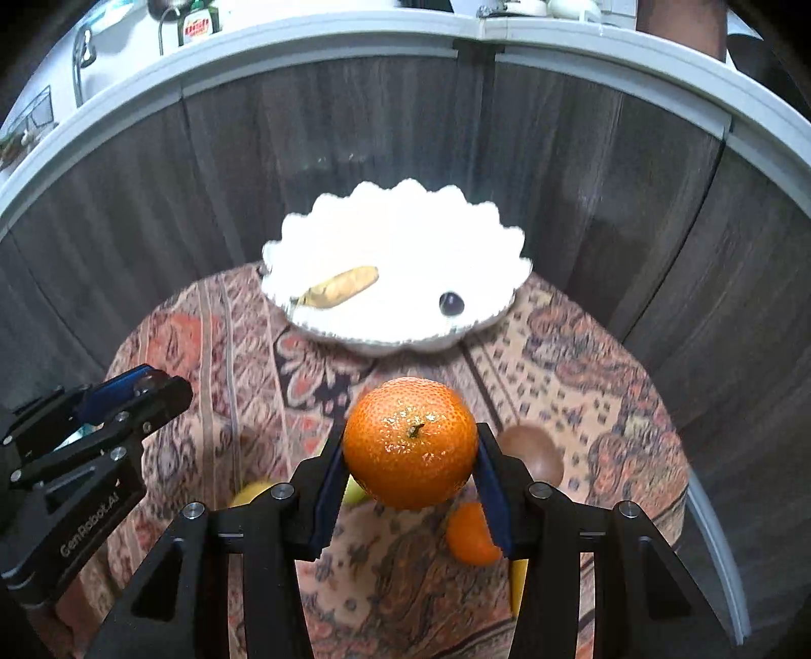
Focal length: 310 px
**Question:** How wide is the big orange @ 411,449 from the gripper's point of view?
**Answer:** 4.5 cm

**Question:** Between the round table @ 583,355 and the big orange @ 411,449, which is further from where the shot was taken?
**Answer:** The round table

**Question:** In this picture, how far from the camera is the tiny dark ball @ 451,303?
**Answer:** 31.2 cm

